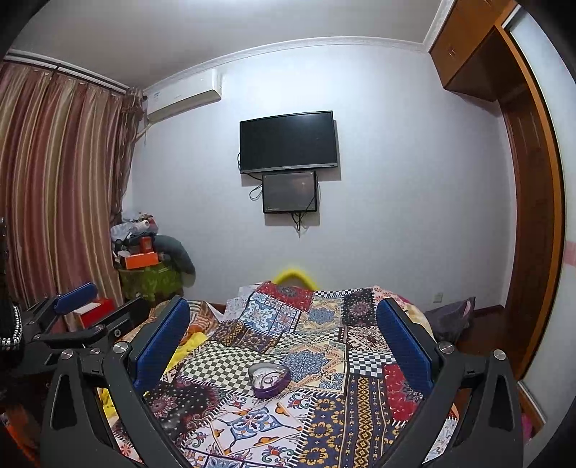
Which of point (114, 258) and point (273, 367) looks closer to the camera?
point (273, 367)

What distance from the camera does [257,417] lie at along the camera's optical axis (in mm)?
311

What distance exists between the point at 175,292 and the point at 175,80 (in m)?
2.17

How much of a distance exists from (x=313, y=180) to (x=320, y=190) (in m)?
0.11

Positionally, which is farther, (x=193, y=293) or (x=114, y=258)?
(x=193, y=293)

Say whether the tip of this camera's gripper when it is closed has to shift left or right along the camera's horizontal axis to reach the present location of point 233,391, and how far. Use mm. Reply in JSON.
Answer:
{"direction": "left", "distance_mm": 112}

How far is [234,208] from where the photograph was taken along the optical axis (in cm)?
175.9

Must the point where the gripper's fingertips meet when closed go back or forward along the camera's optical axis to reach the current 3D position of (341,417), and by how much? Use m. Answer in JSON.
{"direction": "forward", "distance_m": 0.161}

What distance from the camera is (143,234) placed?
1552 millimetres

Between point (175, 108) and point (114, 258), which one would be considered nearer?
point (114, 258)

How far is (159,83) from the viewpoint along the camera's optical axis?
176.3cm

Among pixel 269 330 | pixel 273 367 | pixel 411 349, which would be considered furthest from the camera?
pixel 269 330

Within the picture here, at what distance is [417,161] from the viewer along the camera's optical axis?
4.545ft

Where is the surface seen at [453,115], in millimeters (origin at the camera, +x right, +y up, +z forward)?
(1463, 1039, 1229)

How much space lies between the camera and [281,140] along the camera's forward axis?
153.8cm

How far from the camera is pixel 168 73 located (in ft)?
5.45

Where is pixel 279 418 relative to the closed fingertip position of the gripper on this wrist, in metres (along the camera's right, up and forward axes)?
(-0.002, -0.292, 0.180)

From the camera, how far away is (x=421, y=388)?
65mm

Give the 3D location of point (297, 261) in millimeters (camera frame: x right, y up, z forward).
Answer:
(127, -181, 1697)

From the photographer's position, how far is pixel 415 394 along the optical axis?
12.37 inches

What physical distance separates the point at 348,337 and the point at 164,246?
155.9cm

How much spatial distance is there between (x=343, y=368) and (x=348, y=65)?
6.670 ft

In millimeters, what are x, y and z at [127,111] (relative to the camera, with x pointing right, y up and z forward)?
(-1630, 1348, 1662)

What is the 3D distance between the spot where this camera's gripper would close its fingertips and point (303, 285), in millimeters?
1584

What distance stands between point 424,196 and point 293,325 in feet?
4.47

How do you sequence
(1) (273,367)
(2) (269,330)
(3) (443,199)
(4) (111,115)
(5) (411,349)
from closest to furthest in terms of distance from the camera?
(5) (411,349) → (1) (273,367) → (2) (269,330) → (3) (443,199) → (4) (111,115)

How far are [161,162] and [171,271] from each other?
107.0 cm
